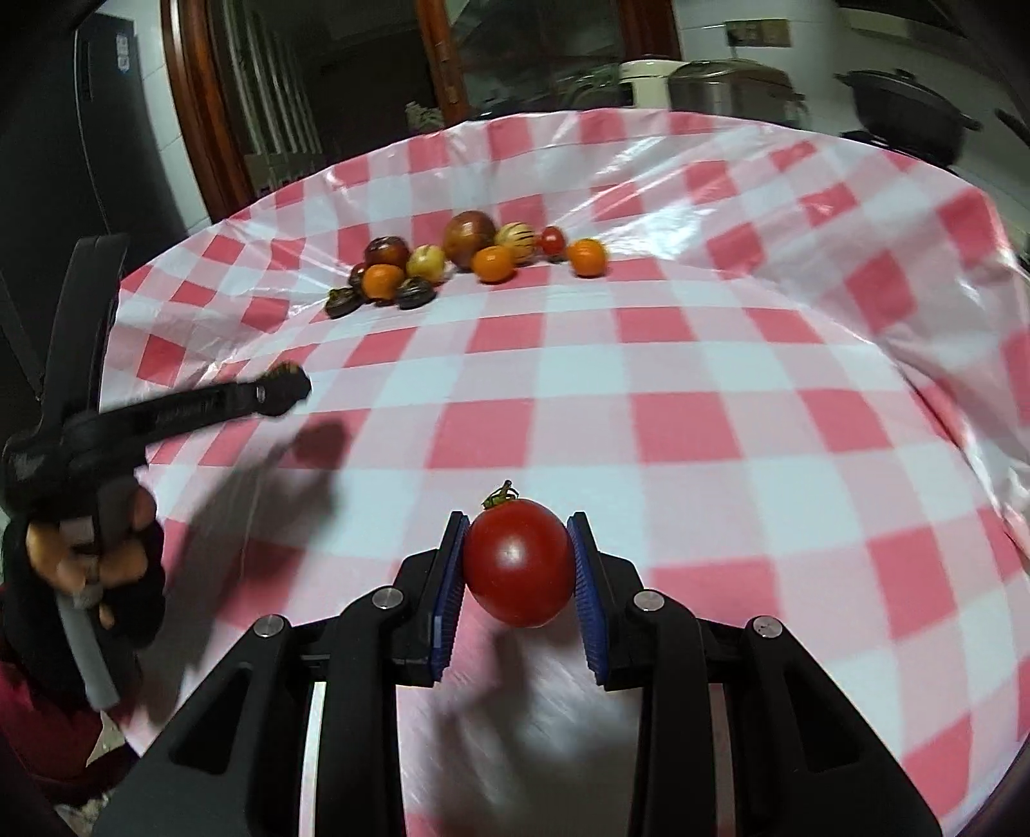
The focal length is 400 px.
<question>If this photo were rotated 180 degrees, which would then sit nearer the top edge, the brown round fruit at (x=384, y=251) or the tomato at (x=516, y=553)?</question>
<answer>the tomato</answer>
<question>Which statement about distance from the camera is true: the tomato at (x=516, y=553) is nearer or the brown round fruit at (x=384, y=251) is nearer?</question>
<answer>the tomato is nearer</answer>
